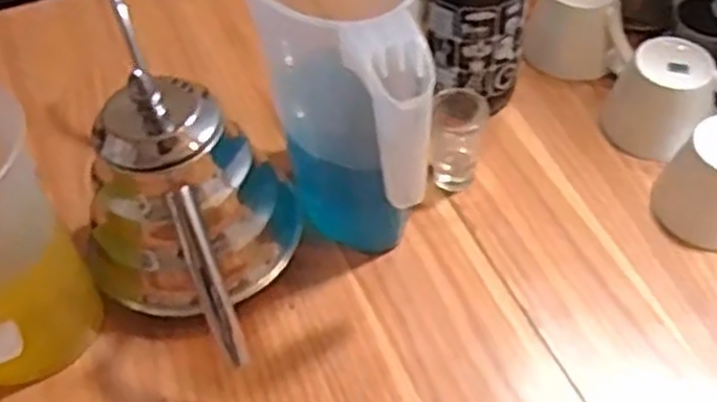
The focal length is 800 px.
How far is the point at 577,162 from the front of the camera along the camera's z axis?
62.8 centimetres

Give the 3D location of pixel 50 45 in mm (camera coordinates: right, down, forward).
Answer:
(-266, -135, 745)

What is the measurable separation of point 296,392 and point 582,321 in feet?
0.653

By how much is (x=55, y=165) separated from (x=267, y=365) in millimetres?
259

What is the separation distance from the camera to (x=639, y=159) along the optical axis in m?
0.627

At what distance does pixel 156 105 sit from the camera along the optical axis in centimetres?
49.1

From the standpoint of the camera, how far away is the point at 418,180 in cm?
46.3

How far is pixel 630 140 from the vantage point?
63.3 cm

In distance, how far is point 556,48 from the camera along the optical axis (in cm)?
69.0

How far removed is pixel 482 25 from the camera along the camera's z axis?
1.937ft

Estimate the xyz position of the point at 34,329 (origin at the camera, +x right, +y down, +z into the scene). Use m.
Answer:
(-0.205, 0.083, 0.534)

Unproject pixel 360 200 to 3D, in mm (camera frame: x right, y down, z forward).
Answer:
(3, 0, 562)

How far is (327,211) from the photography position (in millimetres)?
574

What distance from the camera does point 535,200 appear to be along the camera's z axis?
1.985ft

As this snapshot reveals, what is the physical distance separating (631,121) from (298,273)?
294mm

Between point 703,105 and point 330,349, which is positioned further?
point 703,105

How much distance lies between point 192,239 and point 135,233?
0.284 feet

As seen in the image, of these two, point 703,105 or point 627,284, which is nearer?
point 627,284

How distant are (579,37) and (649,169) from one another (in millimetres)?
136

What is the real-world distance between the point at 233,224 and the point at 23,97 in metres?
0.283
